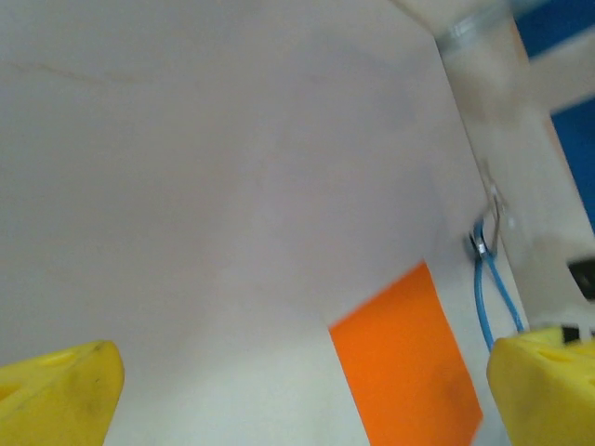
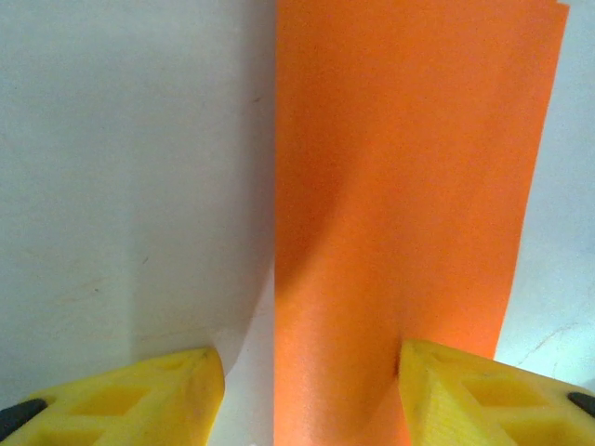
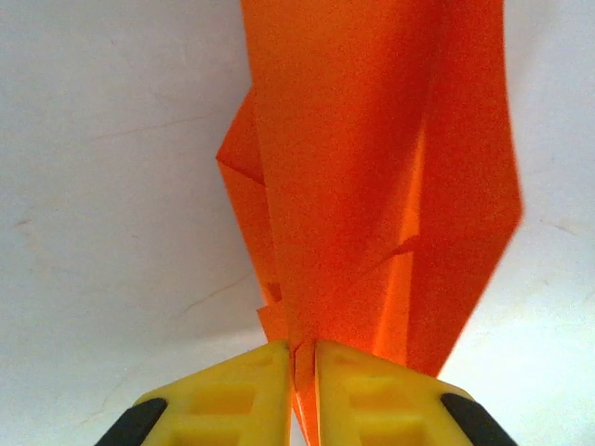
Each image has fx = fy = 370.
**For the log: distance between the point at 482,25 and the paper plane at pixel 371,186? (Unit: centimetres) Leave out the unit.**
4.8

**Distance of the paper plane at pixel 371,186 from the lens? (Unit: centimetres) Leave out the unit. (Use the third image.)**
9.6

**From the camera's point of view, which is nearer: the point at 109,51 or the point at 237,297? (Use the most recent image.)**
point at 109,51

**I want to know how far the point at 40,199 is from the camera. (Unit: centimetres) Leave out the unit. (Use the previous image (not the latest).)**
6.7

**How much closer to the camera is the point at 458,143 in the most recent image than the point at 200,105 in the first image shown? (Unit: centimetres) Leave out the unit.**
16.8

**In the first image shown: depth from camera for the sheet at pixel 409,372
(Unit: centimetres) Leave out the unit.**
35.1

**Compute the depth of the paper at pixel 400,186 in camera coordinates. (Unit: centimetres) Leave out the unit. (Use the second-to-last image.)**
9.1

